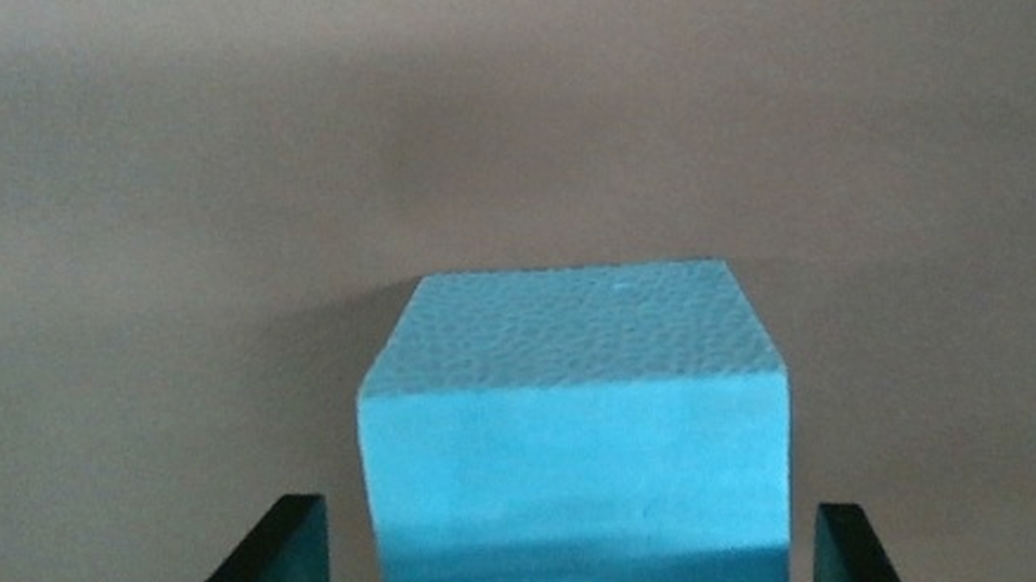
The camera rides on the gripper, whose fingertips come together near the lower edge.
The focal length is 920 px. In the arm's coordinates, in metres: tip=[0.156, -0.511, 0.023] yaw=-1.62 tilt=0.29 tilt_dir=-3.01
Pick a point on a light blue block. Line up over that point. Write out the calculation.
Light blue block: pixel (578, 429)
Going straight down, the gripper lands at: (571, 555)
Gap right in the picture ≈ 0.003 m
Gap up in the picture ≈ 0.046 m
Picture right, in the arm's axes = (cos(yaw), sin(yaw)) = (cos(-1.62), sin(-1.62)) = (-0.049, -0.999)
Picture up, in the arm's axes = (-sin(yaw), cos(yaw)) = (0.999, -0.049)
Move = gap right · picture right + gap up · picture up = 0.003 · (-0.049, -0.999) + 0.046 · (0.999, -0.049) = (0.046, -0.005) m
Goal = tip + move = (0.156, -0.511) + (0.046, -0.005) = (0.202, -0.516) m
Length of the move = √(0.046² + (-0.005)²) = 0.046 m
Lined up already (within 0.02 m)? 0.046 ≥ 0.02, so no
